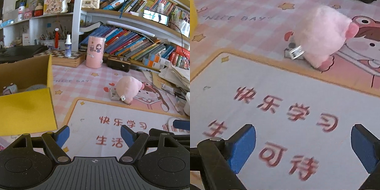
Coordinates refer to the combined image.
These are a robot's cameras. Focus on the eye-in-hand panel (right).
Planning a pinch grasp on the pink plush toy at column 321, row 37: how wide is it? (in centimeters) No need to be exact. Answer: 7 cm
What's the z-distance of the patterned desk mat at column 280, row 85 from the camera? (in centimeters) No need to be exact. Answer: 31 cm
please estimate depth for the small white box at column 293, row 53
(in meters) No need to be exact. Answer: 0.30 m
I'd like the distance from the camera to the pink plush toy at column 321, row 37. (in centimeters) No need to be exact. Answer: 30 cm
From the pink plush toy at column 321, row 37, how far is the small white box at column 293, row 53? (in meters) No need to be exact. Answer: 0.04 m
